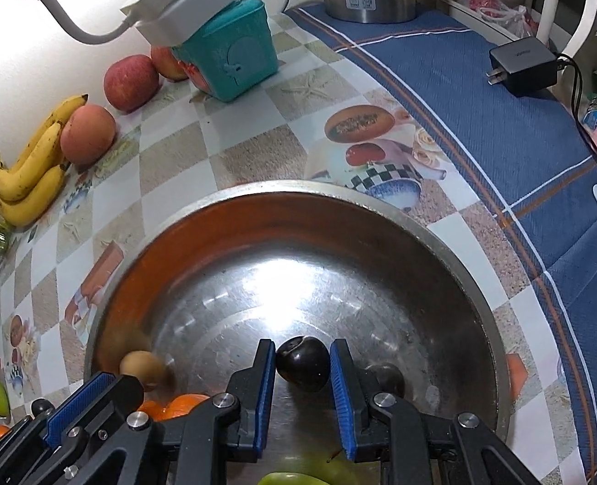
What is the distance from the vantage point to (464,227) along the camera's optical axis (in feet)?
0.475

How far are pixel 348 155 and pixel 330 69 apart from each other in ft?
0.368

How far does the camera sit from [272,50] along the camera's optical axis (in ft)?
0.703

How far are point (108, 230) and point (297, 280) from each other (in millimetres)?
175

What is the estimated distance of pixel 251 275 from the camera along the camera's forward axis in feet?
0.522

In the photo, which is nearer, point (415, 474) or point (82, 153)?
point (415, 474)

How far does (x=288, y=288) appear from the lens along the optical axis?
152 mm

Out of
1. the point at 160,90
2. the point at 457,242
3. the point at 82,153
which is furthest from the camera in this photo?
the point at 160,90

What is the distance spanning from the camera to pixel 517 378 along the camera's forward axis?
105 millimetres

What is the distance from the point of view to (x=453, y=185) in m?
0.156

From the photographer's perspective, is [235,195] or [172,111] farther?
[172,111]

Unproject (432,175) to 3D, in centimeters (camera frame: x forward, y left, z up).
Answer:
(16.2, -8.5, 4.5)

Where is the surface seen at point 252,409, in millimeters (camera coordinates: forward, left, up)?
(71, 14, -49)

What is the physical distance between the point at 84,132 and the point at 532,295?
403mm

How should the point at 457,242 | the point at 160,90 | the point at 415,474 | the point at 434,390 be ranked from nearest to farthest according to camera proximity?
the point at 415,474, the point at 434,390, the point at 457,242, the point at 160,90

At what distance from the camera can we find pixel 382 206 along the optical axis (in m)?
0.125

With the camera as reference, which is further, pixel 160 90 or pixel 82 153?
pixel 160 90

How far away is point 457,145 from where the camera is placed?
0.550 ft

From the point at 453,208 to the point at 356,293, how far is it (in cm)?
8.0

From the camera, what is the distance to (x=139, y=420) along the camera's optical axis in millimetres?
59

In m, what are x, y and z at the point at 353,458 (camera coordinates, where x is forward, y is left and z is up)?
(0.060, -0.015, -0.059)

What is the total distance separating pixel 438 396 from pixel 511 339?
0.053 m

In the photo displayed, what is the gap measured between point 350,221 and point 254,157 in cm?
9.7
